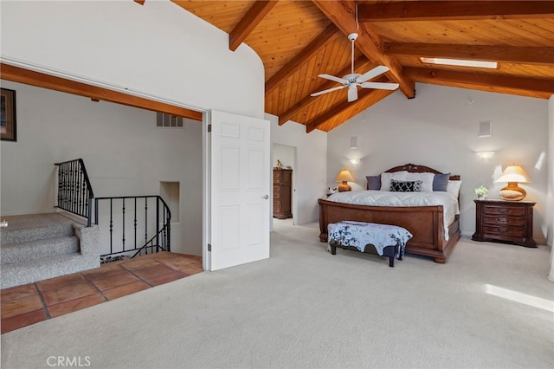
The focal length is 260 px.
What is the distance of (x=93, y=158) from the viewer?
512cm

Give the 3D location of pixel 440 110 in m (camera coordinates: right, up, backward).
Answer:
(3.83, 1.74, -6.10)

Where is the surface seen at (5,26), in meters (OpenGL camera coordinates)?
(-1.97, 1.15, -1.89)

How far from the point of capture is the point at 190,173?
6203mm

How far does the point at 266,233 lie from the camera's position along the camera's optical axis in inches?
154

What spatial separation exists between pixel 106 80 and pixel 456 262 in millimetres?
4892

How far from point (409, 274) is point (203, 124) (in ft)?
10.8

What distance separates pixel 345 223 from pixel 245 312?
2.43 m

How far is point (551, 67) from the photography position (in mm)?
3674

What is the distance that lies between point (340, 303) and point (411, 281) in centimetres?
112

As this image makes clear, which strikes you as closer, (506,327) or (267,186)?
(506,327)

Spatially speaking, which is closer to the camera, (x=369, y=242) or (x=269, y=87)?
(x=369, y=242)

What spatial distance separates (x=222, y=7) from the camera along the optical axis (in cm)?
310

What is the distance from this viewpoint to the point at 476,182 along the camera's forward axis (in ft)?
18.6

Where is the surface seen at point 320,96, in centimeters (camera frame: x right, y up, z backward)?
(100, 202, -597)

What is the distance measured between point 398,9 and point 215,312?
4087 mm

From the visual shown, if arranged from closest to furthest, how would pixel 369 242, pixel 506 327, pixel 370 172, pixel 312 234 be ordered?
pixel 506 327
pixel 369 242
pixel 312 234
pixel 370 172

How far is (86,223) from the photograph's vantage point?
3.52 metres

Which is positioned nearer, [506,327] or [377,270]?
[506,327]

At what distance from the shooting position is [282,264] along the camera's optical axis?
144 inches

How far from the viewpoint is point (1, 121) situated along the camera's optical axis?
4.27m

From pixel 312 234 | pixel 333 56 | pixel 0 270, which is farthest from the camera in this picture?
pixel 312 234

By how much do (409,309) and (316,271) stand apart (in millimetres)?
1220
